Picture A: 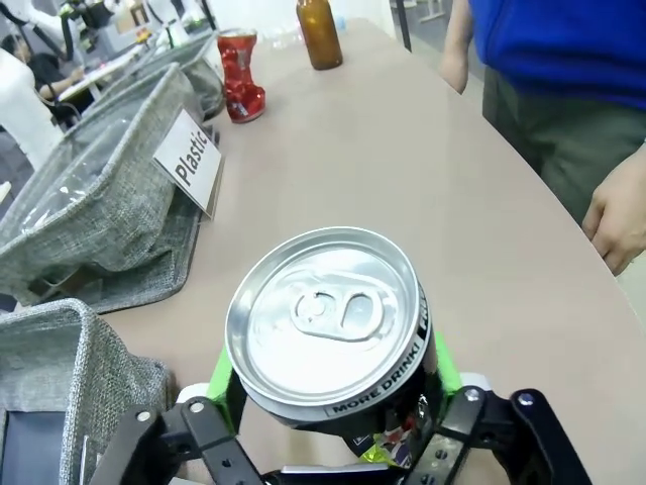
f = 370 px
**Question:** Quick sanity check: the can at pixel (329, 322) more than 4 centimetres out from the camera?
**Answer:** Yes

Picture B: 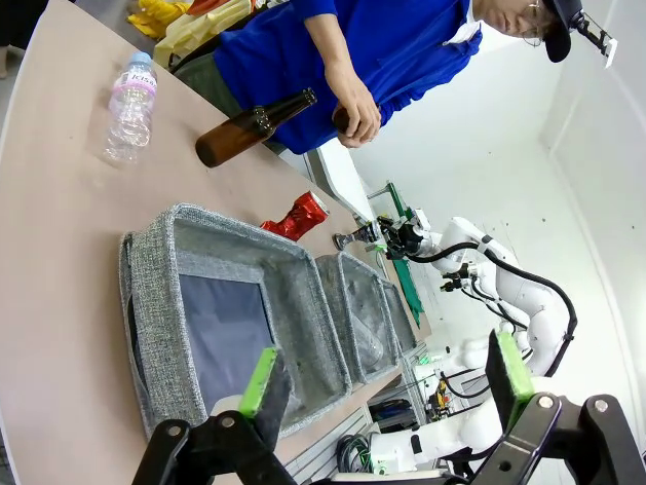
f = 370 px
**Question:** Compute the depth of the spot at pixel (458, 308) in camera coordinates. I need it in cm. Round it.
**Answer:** The spot at pixel (458, 308) appears at a camera distance of 350 centimetres.

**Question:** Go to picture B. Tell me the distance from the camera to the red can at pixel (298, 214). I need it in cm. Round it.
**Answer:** The red can at pixel (298, 214) appears at a camera distance of 57 centimetres.

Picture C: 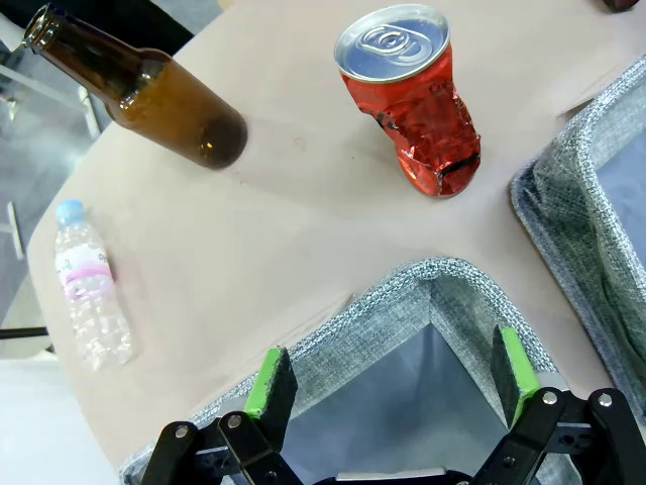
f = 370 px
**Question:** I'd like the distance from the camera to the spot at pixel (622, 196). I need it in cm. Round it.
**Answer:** Measured from the camera, the spot at pixel (622, 196) is 19 centimetres away.

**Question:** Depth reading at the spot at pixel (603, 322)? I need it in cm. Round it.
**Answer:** The spot at pixel (603, 322) is at a depth of 19 centimetres.

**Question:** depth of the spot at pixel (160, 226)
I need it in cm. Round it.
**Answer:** The camera is separated from the spot at pixel (160, 226) by 30 centimetres.

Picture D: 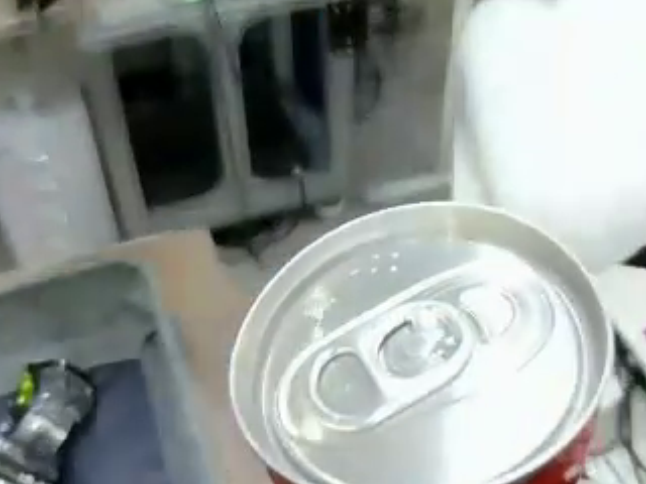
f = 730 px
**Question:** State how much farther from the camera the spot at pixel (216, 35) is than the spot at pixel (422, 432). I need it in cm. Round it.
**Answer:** Subtracting the depth of the spot at pixel (422, 432) from that of the spot at pixel (216, 35) gives 149 centimetres.

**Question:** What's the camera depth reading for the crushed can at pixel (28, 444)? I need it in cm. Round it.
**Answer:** Measured from the camera, the crushed can at pixel (28, 444) is 48 centimetres away.

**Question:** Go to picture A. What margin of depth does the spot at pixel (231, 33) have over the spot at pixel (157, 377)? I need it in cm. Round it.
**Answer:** Compared with the spot at pixel (157, 377), the spot at pixel (231, 33) is farther from the lens by 20 centimetres.

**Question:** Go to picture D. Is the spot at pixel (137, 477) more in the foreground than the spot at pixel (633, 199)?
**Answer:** No

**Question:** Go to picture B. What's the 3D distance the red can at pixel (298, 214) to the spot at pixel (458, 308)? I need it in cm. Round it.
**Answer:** Straight-line distance, the red can at pixel (298, 214) to the spot at pixel (458, 308): 331 centimetres.

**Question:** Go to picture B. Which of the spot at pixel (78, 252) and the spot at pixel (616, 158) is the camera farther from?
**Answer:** Of the spot at pixel (78, 252) and the spot at pixel (616, 158), the more distant from the viewpoint is the spot at pixel (616, 158).

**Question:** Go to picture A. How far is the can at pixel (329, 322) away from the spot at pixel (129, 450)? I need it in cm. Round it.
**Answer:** The distance of the can at pixel (329, 322) from the spot at pixel (129, 450) is about 6 centimetres.

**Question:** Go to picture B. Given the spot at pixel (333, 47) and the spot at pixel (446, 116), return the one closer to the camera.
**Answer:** Of the two, the spot at pixel (333, 47) and the spot at pixel (446, 116), the one nearest the camera is the spot at pixel (333, 47).

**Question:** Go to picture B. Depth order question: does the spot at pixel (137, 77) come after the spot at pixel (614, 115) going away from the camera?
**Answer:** No

